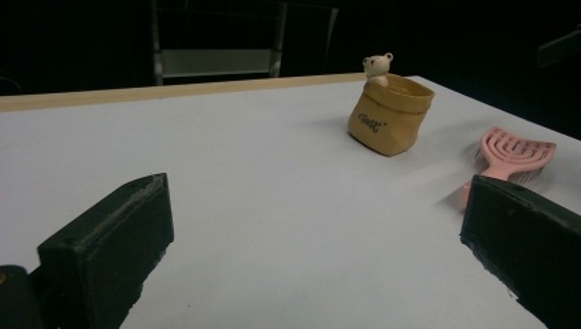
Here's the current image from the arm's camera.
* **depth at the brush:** 34.7 cm
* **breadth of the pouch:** 7.6 cm
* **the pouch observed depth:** 33.1 cm
